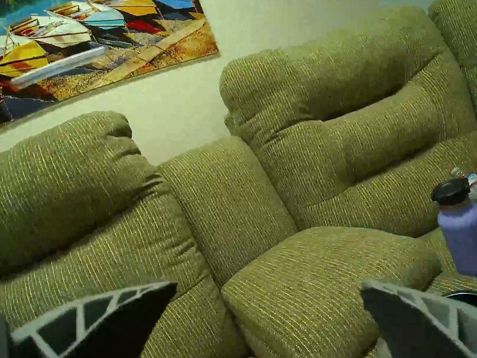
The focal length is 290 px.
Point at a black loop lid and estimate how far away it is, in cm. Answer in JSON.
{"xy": [452, 192], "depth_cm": 41.8}
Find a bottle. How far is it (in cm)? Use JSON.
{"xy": [462, 224], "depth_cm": 42.5}
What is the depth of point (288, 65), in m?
0.774
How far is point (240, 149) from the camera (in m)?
0.861
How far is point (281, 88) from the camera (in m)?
0.773
